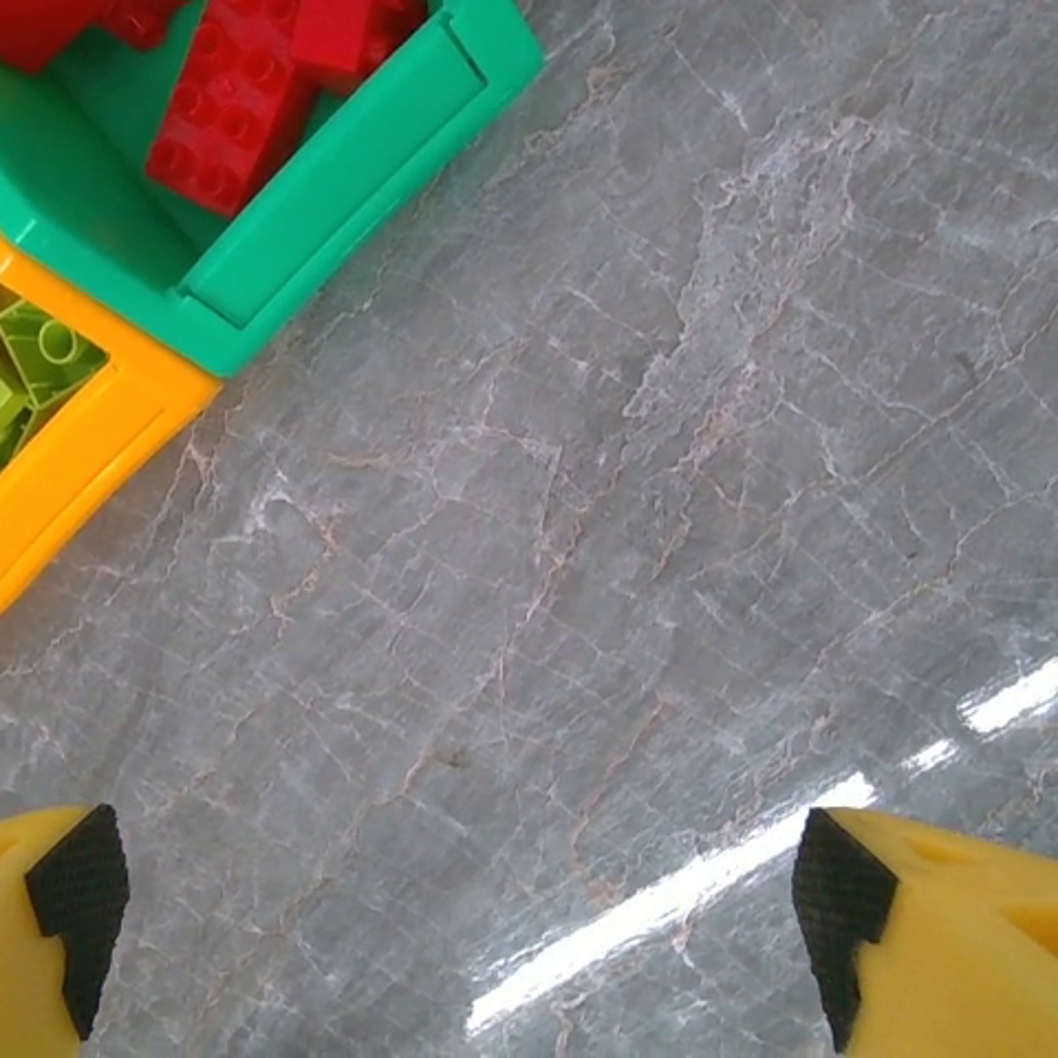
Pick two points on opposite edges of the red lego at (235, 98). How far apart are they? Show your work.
True size ≈ 3.6 cm
Edges: (181, 77), (305, 125)
Size in pixels = sqrt((305 - 181)^2 + (125 - 77)^2) = 133 px
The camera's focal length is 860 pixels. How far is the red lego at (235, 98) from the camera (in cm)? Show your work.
Depth = focal length * true size / size in pixels = 860 * 3.6 / 133 = 23.3 cm
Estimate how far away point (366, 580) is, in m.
0.276
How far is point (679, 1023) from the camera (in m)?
0.274
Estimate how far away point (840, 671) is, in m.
0.245
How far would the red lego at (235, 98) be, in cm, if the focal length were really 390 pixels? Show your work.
Depth = focal length * true size / size in pixels = 390 * 3.6 / 133 = 10.6 cm
